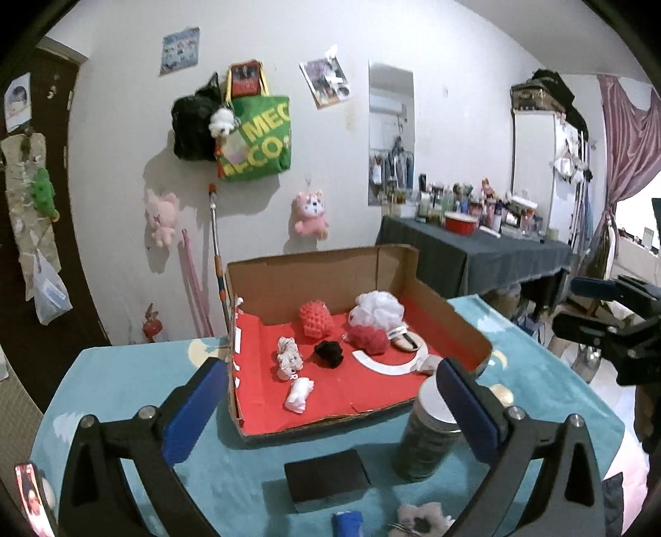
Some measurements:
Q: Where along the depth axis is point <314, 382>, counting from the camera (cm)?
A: 34.5
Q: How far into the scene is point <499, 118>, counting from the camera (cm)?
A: 128.0
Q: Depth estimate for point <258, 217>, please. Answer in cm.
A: 119.3
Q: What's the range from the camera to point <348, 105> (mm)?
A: 1062
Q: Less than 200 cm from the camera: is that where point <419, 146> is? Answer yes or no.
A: yes
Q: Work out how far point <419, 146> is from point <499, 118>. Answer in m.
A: 0.887
